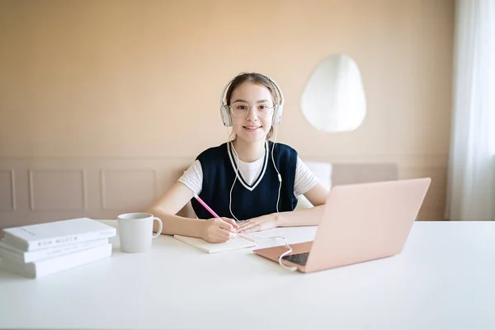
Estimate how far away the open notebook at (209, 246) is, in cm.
120.2
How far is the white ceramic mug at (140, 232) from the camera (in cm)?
113.0
